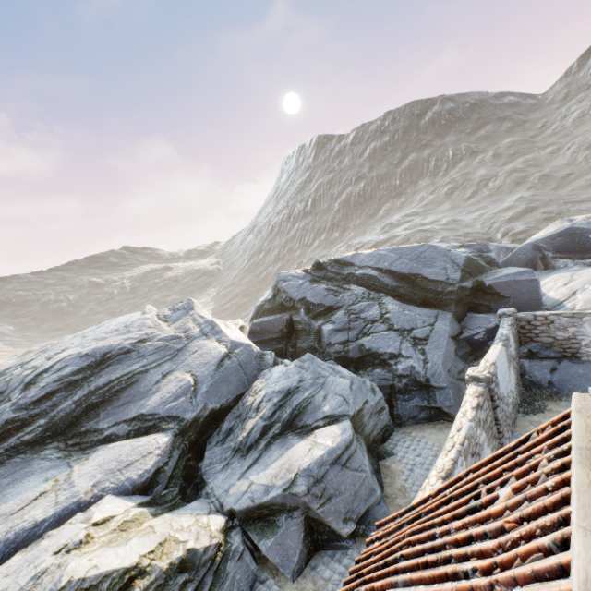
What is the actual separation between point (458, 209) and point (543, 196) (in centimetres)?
1246

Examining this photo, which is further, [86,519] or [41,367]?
[41,367]

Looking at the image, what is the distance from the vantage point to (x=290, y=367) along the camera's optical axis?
44.1ft

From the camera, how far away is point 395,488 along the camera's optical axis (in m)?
9.70

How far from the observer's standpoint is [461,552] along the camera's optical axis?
2799 mm

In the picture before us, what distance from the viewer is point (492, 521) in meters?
2.84

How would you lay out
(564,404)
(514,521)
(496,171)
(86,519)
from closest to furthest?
(514,521)
(86,519)
(564,404)
(496,171)

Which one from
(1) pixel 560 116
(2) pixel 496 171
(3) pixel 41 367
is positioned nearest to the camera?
(3) pixel 41 367

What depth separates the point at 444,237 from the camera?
3797 centimetres

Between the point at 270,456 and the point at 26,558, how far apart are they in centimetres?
623

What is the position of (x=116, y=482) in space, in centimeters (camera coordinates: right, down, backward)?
(-531, 555, -877)

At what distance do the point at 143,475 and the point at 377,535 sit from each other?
23.9ft

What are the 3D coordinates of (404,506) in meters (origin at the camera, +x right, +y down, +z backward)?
(3.30, 6.42, -8.99)

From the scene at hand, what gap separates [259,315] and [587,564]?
21317mm

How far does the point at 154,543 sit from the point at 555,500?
27.4 ft

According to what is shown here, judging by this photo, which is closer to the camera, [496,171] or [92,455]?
[92,455]

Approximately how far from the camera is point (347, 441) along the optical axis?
9141 mm

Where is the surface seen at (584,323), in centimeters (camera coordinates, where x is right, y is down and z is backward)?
(1156, 113, -1184)

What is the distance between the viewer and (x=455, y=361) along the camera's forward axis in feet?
43.3

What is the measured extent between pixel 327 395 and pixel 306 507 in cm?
387

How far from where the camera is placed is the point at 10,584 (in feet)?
20.3

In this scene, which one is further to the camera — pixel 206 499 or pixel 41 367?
pixel 41 367

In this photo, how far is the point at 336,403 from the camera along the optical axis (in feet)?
35.6
